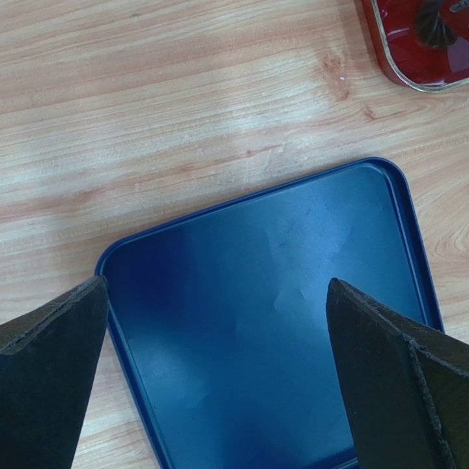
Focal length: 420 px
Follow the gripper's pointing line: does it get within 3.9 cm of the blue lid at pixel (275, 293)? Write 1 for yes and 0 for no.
0

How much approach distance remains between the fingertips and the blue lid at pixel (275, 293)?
0.055 m.

